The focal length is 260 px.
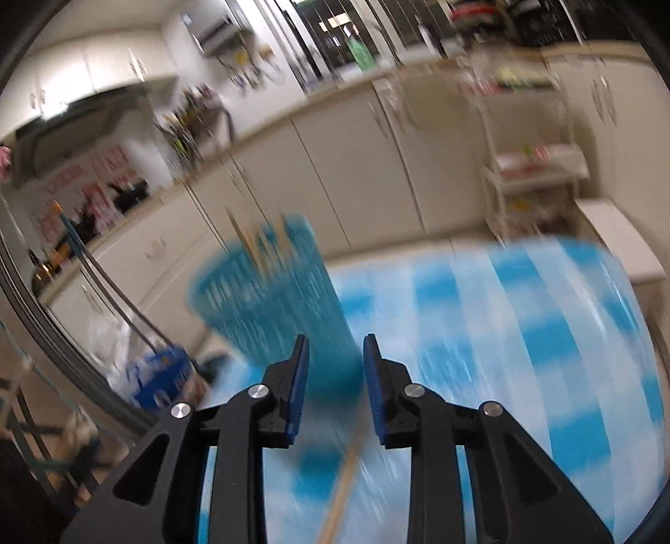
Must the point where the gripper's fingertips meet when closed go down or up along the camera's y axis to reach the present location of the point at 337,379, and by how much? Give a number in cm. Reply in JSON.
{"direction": "down", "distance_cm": 6.5}

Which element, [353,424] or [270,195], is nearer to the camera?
[353,424]

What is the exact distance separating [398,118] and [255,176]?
714mm

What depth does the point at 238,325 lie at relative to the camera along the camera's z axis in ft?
0.576

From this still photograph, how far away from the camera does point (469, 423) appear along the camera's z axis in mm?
64

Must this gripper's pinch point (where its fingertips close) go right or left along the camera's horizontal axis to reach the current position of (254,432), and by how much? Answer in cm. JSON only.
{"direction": "left", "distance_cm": 2.5}

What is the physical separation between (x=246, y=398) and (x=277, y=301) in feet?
0.351

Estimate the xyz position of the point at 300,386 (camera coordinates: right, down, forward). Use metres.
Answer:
(-0.014, 0.040, 0.089)

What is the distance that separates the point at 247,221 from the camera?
4.341ft

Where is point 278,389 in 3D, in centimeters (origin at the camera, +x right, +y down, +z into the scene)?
(-2.0, 3.8, 8.2)

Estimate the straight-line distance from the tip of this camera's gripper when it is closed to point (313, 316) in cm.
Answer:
7.7

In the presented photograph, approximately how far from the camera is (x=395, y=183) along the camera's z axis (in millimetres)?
1011

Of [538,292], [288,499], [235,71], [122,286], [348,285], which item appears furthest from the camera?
[235,71]

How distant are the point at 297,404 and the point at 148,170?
2176mm

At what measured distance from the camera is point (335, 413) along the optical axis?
238 mm

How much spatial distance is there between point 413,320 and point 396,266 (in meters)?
0.116

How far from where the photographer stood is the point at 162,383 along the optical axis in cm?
56.0

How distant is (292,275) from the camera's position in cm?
17.7

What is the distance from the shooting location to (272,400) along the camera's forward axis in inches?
2.94

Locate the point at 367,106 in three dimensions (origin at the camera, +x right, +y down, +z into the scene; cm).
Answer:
(11.7, -67.1, 82.5)

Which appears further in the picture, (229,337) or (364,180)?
(364,180)

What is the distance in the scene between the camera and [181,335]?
1103 mm

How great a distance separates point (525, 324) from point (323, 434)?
0.238 meters

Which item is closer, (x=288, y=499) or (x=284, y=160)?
(x=288, y=499)

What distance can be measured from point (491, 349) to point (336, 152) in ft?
3.249

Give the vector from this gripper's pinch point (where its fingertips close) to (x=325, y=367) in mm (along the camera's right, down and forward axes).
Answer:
(-12, 46, 104)

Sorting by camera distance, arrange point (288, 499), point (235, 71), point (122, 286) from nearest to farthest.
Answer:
1. point (288, 499)
2. point (122, 286)
3. point (235, 71)
